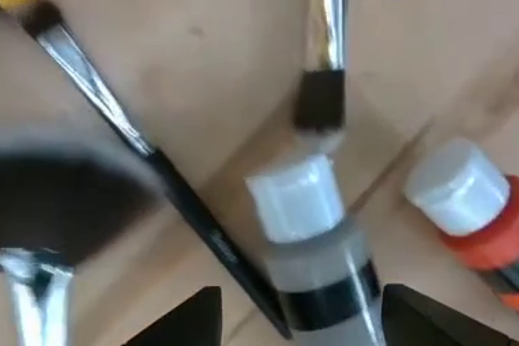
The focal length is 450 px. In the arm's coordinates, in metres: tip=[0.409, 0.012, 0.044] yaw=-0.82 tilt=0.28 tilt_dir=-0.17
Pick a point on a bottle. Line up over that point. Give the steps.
Bottle: at (319, 263)
Going straight down, the gripper lands at: (289, 281)
Error right in the picture ~ 0.008 m
Error up in the picture ~ 0.006 m
Picture right, in the arm's axes = (cos(yaw), sin(yaw)) = (cos(-0.82), sin(-0.82)) = (0.682, -0.731)
Picture up, in the arm's axes = (-sin(yaw), cos(yaw)) = (0.731, 0.682)
Move = error right * picture right + error up * picture up = 0.008 * (0.682, -0.731) + 0.006 * (0.731, 0.682) = (0.010, -0.002) m
Target = tip + move = (0.409, 0.012) + (0.010, -0.002) = (0.419, 0.010) m
Distance to move = sqrt(0.010**2 + (-0.002)**2) = 0.010 m
Lined up to begin with (within 0.02 m)? 0.010 < 0.02, so yes
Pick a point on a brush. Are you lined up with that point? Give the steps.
Brush: at (44, 23)
Going straight down, the gripper lands at: (289, 281)
Error right in the picture ~ -0.066 m
Error up in the picture ~ 0.074 m
Picture right, in the arm's axes = (cos(yaw), sin(yaw)) = (cos(-0.82), sin(-0.82)) = (0.682, -0.731)
Picture up, in the arm's axes = (-sin(yaw), cos(yaw)) = (0.731, 0.682)
Move = error right * picture right + error up * picture up = -0.066 * (0.682, -0.731) + 0.074 * (0.731, 0.682) = (0.009, 0.099) m
Target = tip + move = (0.409, 0.012) + (0.009, 0.099) = (0.418, 0.111) m
Distance to move = sqrt(0.009**2 + 0.099**2) = 0.099 m
Lined up (within 0.02 m)? 0.099 >= 0.02, so no
